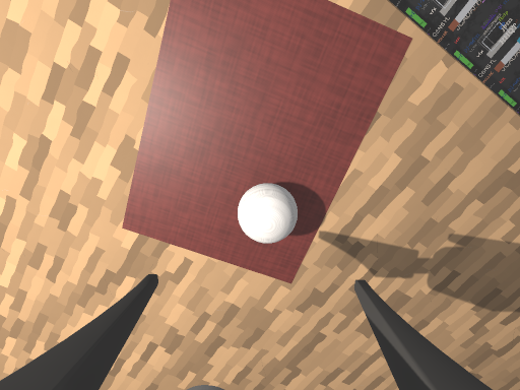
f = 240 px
What's the distance to the surface at <470, 231> from the camera position in cm? Leave out the unit.
26.4
Camera-to-ball at pixel <267, 213> range in cm? Leave out the unit.
20.3
Please estimate how far the surface at <259, 119> lies from the surface at <472, 201>. In cm, please. Leave out the unit.
23.7
Can you tell me whether the surface at <321, 372> or the surface at <416, 227> is closer to the camera?
surface at <416, 227>
Distance from camera to the surface at <259, 119>: does it exceed 50cm? (Y/N)
N.
In this picture, how far from the camera is the surface at <186, 78> in cm? Leave out the unit.
22.2
What distance separates the surface at <354, 90> from the camera in cm? Leave out the unit.
22.3
What's the distance from my viewpoint to the surface at <472, 201> in cm? Leave out the unit.
25.3
